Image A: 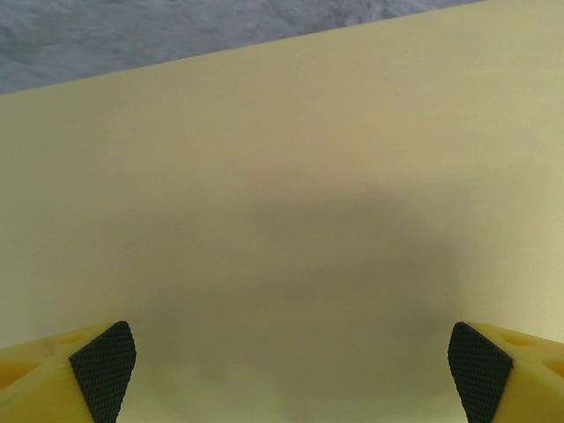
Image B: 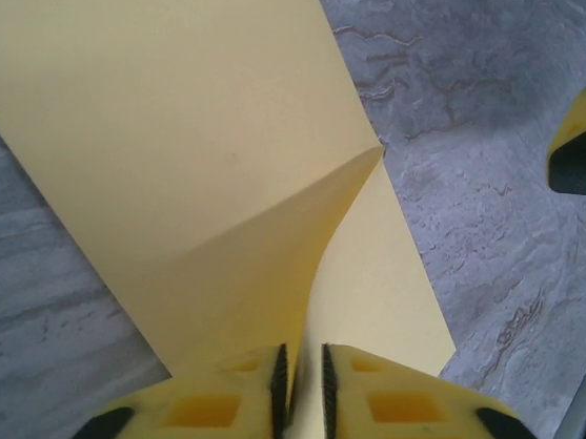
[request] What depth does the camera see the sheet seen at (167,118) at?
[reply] 0.099 m
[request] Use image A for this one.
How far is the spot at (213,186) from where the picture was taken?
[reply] 0.097 m
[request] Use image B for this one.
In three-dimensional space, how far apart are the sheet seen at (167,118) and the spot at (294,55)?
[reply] 0.044 m
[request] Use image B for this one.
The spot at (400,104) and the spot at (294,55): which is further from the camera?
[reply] the spot at (400,104)
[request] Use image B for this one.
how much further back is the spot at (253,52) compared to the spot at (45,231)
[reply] 0.027 m
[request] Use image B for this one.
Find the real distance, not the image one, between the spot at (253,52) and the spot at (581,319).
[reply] 0.258 m
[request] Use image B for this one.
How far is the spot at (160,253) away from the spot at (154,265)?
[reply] 0.003 m
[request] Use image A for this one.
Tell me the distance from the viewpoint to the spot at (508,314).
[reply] 0.099 m
